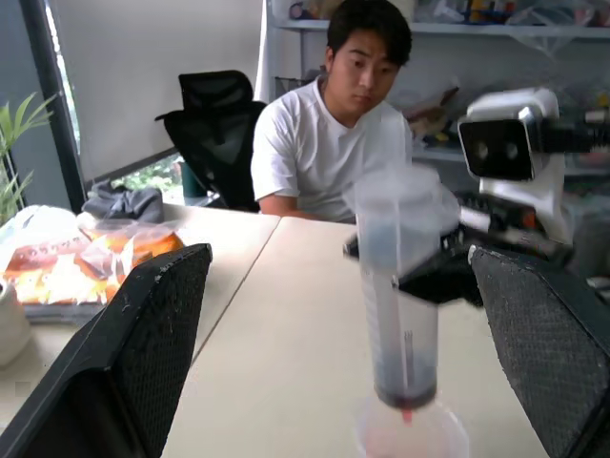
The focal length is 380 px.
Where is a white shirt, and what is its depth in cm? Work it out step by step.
Pixel: (308, 157)
Edges: (255, 131), (379, 166)
Size in pixels = √((379 − 255)² + (166 − 131)²) = 129 px
Physical size ≈ 35.6 cm
Distance = focal length × physical size / size in pixels = 380 × 35.6 / 129 = 104.9 cm
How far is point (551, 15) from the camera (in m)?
1.24
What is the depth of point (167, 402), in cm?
7.3
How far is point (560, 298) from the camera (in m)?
0.07
